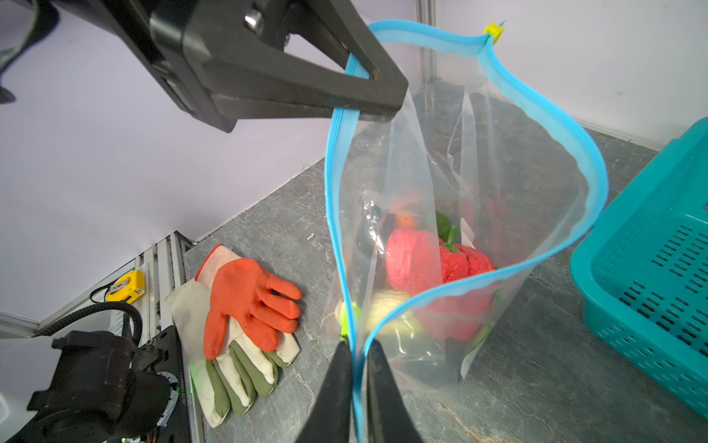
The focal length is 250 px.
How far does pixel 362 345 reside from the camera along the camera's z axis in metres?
0.091

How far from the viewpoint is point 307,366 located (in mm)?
316

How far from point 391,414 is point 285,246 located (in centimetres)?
40.7

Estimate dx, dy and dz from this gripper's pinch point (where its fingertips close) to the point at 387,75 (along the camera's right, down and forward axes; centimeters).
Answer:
(1.4, -10.7, 1.5)

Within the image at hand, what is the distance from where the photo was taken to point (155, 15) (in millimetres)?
71

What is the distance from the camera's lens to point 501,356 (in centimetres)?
27.0

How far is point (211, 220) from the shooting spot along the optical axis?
0.581 metres

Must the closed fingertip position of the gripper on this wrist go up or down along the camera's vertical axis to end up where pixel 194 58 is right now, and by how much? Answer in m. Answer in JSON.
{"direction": "up", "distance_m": 0.095}

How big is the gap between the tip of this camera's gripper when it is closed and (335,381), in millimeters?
24

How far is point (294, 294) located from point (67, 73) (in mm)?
440

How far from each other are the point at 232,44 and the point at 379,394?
10.6cm

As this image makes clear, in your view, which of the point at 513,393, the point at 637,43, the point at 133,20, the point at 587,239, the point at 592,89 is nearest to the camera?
the point at 133,20

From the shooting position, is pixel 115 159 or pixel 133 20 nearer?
pixel 133 20

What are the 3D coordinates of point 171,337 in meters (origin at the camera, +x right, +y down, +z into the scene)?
(-0.287, 0.179, 0.384)

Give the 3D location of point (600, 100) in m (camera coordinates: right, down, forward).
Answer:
(0.407, -0.176, 0.417)

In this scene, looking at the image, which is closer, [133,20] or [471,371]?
[133,20]

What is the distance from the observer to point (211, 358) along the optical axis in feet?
1.087

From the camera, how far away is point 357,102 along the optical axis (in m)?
0.102

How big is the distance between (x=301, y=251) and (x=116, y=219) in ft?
1.236

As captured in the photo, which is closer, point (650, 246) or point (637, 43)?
point (650, 246)

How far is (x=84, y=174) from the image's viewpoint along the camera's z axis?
42.3cm

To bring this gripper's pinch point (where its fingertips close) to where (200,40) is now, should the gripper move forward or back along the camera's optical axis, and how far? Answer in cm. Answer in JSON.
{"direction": "back", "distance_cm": 2.1}

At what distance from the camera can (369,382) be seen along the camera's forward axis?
0.241 feet

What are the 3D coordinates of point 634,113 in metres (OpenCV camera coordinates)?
(0.436, -0.147, 0.392)

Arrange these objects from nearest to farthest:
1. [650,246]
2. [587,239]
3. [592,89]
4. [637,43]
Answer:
[587,239]
[650,246]
[637,43]
[592,89]

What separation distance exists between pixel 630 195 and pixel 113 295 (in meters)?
0.736

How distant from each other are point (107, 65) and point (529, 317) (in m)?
0.659
